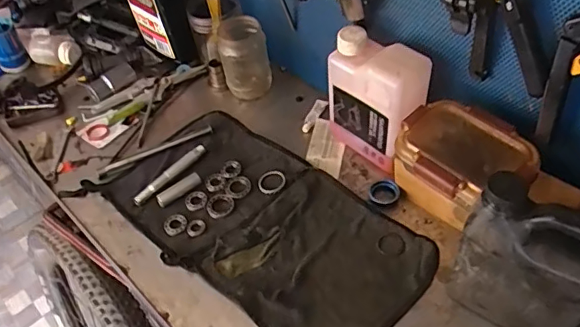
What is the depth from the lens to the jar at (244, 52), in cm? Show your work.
Edge pixels: (236, 16), (251, 99)
Real size across the view ≈ 13.9 cm
Size in the image = √((251 - 236)² + (99 - 16)²) = 84 px
Focal length ≈ 510 px
Distance = focal length × real size / size in the image = 510 × 13.9 / 84 = 84.4 cm
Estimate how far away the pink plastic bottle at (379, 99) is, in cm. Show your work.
Edge pixels: (402, 44), (352, 149)
Real size across the view ≈ 15.6 cm
Size in the image = √((402 - 352)² + (149 - 44)²) = 116 px
Distance = focal length × real size / size in the image = 510 × 15.6 / 116 = 68.6 cm
